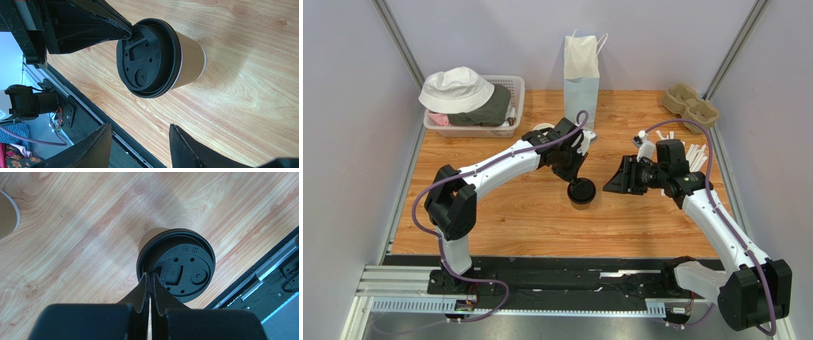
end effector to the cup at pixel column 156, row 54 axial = 3.3 inches
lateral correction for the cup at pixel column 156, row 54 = 0.7 inches to the right
